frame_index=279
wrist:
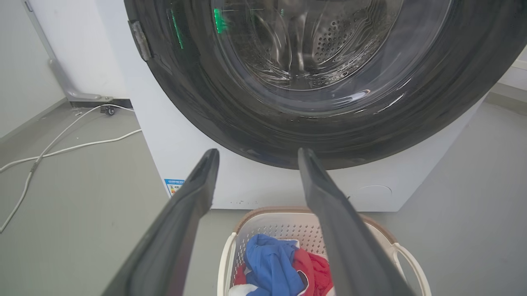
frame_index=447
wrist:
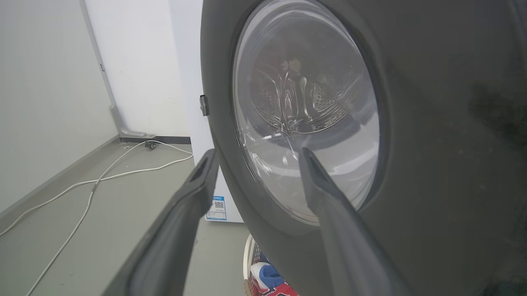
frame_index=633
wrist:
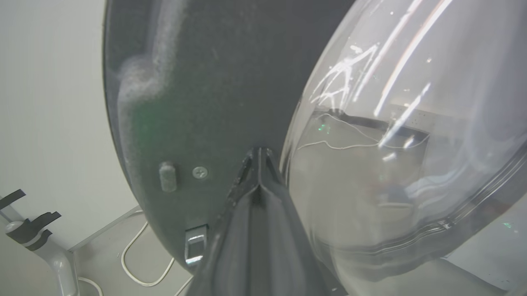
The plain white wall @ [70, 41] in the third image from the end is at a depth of 0.804 metres.
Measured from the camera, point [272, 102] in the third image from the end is 0.350 metres away.
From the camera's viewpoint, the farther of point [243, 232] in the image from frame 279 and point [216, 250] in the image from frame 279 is point [216, 250] in the image from frame 279.
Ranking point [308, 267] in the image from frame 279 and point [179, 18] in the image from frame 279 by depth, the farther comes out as point [308, 267] in the image from frame 279.
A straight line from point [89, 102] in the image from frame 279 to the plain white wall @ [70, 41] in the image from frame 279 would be 0.278 metres long.
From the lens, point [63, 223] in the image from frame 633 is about 0.583 metres away.
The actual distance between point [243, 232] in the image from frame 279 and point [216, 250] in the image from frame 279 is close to 0.155 metres.
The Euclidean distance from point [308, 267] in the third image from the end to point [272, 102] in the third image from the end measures 0.290 metres.
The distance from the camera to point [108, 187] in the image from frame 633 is 0.638 metres.
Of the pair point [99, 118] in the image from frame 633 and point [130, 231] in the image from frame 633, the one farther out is point [130, 231] in the image from frame 633.
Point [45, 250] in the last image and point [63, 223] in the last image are 0.080 metres apart.
